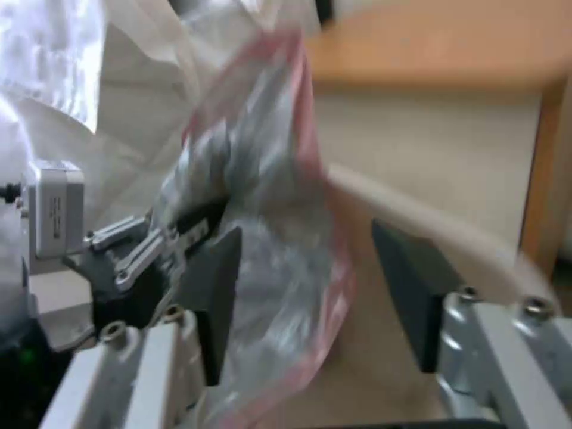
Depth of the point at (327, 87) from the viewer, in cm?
38.2 cm
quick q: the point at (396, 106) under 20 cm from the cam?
No
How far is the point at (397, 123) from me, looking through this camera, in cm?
33.8 cm
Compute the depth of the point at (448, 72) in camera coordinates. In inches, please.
10.0 in
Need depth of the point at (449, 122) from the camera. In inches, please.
11.6 in
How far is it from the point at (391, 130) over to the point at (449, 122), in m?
0.068 m
